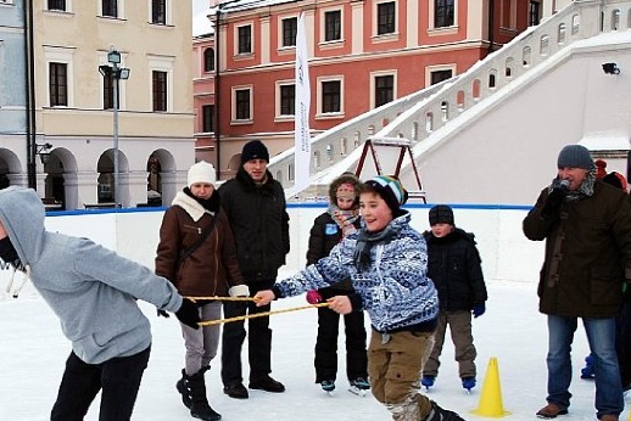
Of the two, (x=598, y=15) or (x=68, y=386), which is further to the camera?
(x=598, y=15)

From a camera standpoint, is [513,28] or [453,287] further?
[513,28]

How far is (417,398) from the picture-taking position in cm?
443

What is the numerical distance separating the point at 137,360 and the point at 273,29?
37300 mm

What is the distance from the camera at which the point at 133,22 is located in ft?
110

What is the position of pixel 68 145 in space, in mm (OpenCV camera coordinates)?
(-8751, -2316, 31900)

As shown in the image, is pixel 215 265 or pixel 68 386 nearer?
pixel 68 386

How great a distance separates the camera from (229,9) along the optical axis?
4191cm

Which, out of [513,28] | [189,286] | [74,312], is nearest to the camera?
[74,312]

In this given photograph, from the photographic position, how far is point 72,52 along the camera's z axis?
32.0m

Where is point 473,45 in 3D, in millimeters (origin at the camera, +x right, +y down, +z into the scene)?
(5749, -6020, 33826)

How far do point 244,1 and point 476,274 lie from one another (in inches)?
1466

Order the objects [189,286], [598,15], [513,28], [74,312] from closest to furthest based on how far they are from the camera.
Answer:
[74,312]
[189,286]
[598,15]
[513,28]

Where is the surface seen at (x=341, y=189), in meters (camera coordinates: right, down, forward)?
(0.16, -0.13, 5.72)

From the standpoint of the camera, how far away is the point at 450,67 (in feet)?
114

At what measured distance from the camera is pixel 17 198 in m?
3.55

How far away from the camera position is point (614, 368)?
562 cm

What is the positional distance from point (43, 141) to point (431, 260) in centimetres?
2667

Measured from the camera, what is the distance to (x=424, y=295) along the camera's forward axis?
4334mm

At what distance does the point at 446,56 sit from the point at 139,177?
40.6 ft

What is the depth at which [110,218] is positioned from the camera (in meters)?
13.3

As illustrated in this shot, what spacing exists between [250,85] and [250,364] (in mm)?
35040

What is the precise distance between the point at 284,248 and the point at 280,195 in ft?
1.32
